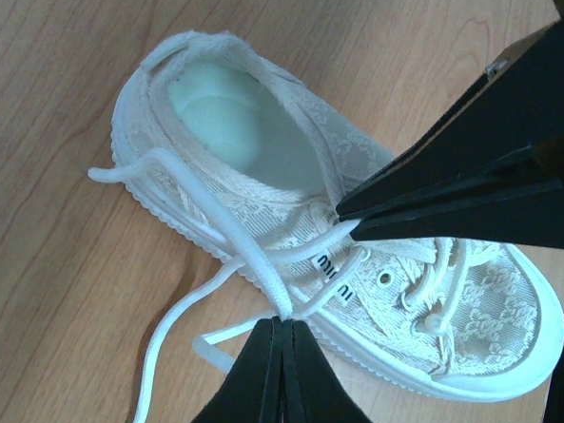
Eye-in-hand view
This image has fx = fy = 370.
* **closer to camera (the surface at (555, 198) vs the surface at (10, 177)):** the surface at (555, 198)
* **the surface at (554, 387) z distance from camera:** 25.1 cm
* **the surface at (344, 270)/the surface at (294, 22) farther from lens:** the surface at (294, 22)
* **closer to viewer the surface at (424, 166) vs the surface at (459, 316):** the surface at (424, 166)
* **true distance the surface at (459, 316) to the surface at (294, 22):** 18.3 cm
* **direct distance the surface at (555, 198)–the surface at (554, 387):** 24.1 cm
